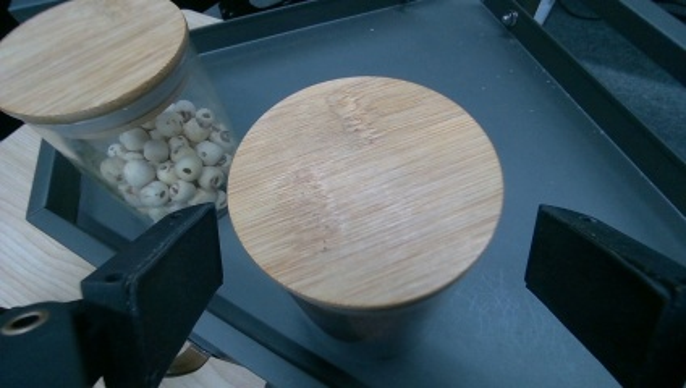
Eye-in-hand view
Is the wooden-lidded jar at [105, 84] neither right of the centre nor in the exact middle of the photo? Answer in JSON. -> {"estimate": "yes"}
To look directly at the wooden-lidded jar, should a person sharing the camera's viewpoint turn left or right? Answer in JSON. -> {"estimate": "left"}
